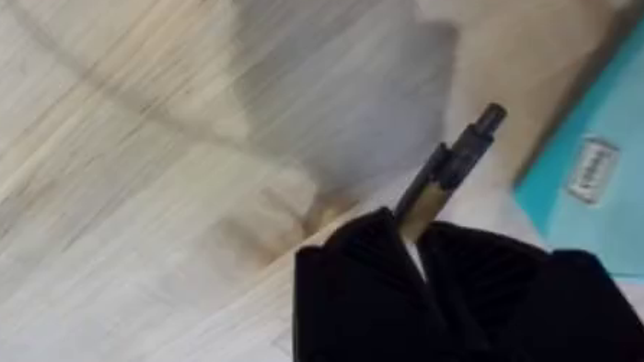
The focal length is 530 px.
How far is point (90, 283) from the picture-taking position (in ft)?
1.076

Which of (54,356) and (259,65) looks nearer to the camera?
(259,65)

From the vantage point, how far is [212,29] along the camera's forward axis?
261 mm

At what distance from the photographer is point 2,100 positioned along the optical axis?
265 mm

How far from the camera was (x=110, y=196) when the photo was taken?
30.0 cm

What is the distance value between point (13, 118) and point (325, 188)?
0.577ft

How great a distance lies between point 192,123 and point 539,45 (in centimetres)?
18.9

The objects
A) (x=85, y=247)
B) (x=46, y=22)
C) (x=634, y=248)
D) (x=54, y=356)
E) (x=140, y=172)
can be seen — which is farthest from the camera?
(x=54, y=356)

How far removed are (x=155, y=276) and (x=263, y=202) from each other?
88 millimetres

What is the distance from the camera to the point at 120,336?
0.352 metres

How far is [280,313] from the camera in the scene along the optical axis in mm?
359

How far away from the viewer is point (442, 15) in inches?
10.67

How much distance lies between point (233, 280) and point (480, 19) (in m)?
0.213

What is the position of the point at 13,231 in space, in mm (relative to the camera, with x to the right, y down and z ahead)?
(-185, 30, 303)

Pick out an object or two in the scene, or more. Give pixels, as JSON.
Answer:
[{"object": "pen", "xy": [452, 169]}]

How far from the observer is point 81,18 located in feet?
0.821

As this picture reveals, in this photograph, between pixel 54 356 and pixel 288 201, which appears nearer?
pixel 288 201

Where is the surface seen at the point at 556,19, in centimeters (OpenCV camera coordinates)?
(12.0, -8.3, 27.9)
